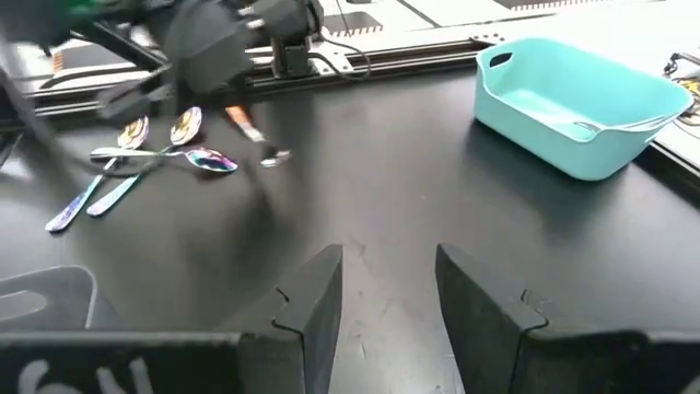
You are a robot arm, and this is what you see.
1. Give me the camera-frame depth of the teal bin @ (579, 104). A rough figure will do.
About 47 centimeters
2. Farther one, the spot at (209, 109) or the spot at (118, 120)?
The spot at (209, 109)
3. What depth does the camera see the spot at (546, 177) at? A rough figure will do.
About 40 centimeters
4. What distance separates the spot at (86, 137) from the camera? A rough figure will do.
About 44 centimeters
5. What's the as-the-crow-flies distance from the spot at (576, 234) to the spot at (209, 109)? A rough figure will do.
About 47 centimeters
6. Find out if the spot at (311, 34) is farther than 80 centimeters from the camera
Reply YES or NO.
NO
